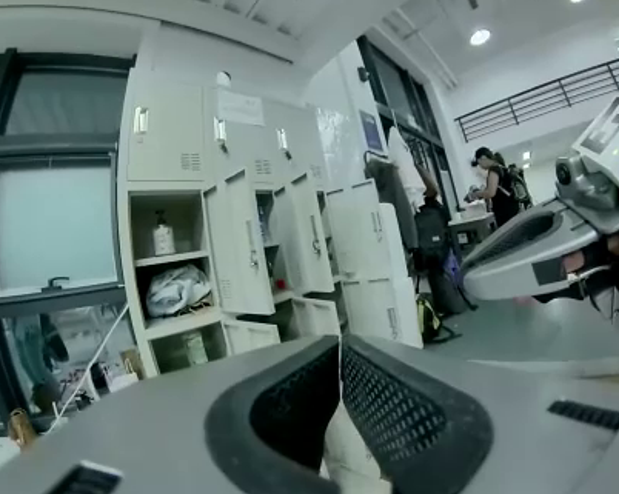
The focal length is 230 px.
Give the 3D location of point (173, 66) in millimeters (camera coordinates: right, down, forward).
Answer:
(-898, -1100, 1134)

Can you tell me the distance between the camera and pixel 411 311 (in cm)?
135.8

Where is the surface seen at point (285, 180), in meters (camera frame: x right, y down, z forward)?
(-0.110, -0.295, 1.018)

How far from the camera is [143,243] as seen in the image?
79.6cm

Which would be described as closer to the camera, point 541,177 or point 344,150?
point 344,150

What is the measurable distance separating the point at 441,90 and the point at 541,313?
6.411 meters

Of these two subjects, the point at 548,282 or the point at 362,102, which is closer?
the point at 548,282

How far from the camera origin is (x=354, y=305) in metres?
1.150

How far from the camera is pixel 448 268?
1788mm

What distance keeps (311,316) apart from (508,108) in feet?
23.601

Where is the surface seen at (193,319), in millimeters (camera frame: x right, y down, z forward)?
(-387, 243, 741)

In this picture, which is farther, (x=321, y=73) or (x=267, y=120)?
(x=321, y=73)

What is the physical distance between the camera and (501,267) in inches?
5.18

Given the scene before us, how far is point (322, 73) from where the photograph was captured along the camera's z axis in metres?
1.996

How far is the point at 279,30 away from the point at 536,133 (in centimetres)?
643.0

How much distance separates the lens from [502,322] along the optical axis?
1.362m

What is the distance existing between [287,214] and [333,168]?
1.757ft

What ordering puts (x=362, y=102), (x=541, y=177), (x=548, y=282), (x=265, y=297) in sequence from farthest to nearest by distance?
(x=541, y=177)
(x=362, y=102)
(x=265, y=297)
(x=548, y=282)

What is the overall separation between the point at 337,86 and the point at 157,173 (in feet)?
7.133

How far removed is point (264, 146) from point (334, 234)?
55.0cm

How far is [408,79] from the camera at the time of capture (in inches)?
171.25

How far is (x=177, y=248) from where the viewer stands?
87.7 cm

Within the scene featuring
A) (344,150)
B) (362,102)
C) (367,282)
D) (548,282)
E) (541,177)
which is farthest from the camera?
(541,177)
